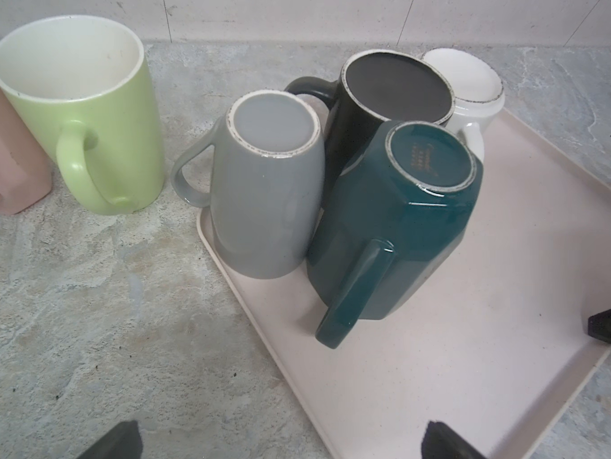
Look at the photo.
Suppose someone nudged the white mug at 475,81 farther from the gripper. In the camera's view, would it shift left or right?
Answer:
Right
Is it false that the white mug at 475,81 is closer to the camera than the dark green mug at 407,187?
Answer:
Yes
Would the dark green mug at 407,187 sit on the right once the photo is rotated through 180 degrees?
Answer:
No
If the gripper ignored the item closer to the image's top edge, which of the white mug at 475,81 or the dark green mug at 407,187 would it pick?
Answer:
The dark green mug
